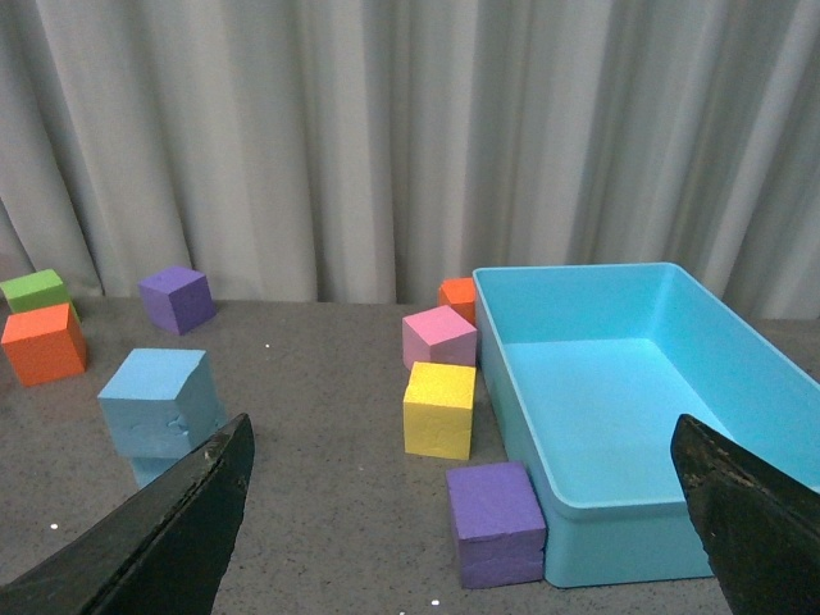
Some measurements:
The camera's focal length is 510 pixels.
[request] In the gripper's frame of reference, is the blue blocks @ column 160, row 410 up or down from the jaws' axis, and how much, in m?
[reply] down: 0.177 m
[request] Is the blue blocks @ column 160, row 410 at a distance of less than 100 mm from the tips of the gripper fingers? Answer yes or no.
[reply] no
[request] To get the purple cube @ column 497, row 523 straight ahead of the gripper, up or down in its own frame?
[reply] down
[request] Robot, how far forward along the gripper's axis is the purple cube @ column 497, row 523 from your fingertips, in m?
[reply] 0.147 m
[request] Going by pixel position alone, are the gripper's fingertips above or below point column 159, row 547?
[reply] above
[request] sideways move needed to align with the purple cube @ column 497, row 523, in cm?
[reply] right: 4.9 cm
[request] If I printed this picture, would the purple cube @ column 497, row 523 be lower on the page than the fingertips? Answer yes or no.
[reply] yes
